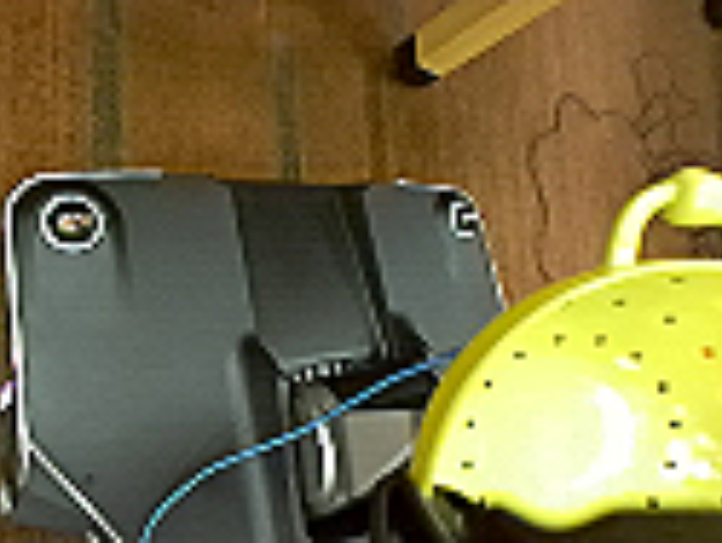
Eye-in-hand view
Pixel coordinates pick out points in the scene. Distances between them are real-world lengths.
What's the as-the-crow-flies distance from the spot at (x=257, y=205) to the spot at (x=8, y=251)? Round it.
28 centimeters

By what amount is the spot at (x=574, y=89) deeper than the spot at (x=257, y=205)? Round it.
92 centimeters

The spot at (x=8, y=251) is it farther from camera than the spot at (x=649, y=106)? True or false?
False

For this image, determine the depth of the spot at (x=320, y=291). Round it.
66 centimeters

